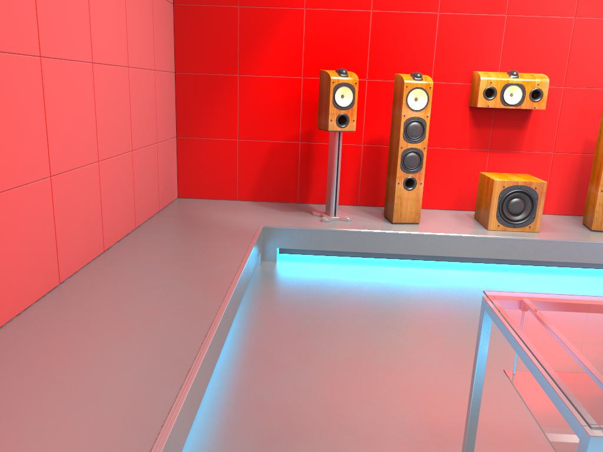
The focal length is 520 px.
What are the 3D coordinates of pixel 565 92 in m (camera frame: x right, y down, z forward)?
(2.02, -1.03, 4.00)

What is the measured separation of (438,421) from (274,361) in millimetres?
739

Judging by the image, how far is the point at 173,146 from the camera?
4.14 m

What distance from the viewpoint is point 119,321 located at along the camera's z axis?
2059mm

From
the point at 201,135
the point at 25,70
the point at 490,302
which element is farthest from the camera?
the point at 201,135

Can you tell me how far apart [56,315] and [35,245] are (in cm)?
32

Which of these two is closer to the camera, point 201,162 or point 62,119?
point 62,119

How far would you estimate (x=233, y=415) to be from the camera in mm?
1908

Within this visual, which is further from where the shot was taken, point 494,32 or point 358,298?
point 494,32

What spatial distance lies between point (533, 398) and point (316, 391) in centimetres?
101

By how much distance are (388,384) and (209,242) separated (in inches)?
57.1

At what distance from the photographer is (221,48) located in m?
4.03

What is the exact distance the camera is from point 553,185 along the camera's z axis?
418 centimetres

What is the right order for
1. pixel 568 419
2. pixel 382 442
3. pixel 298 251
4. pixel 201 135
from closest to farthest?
pixel 568 419 < pixel 382 442 < pixel 298 251 < pixel 201 135

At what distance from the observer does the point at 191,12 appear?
397 cm

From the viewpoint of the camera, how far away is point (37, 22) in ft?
6.96

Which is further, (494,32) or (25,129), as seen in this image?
(494,32)

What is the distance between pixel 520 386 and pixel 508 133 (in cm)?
322

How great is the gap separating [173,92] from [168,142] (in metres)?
0.41

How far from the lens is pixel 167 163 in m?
4.00

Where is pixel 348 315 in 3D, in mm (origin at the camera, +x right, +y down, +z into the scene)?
(251, 478, 2796)

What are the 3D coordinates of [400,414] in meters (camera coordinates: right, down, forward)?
(0.37, 0.70, 1.95)

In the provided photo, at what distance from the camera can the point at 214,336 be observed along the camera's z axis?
198 cm
